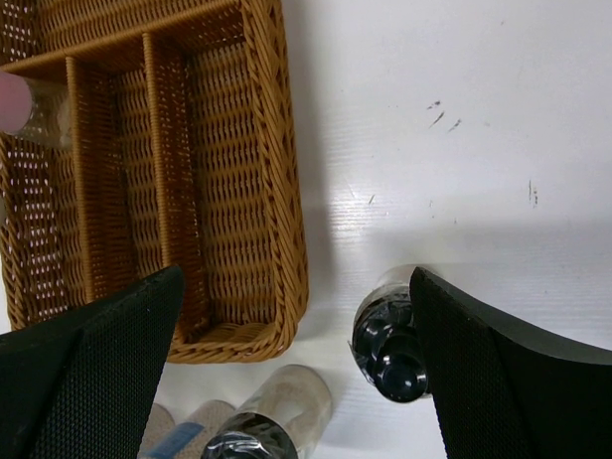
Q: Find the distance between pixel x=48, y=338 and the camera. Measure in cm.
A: About 8.0 cm from the camera.
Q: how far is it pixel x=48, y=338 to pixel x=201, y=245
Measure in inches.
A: Roughly 11.0 in in a straight line.
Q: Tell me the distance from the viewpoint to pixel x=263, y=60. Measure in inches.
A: The camera is 10.8 in from pixel x=263, y=60.
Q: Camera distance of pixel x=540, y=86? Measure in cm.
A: Maybe 27.3 cm.
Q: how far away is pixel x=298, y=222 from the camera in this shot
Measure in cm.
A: 32.3 cm or so.
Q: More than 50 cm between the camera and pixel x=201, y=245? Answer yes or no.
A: no
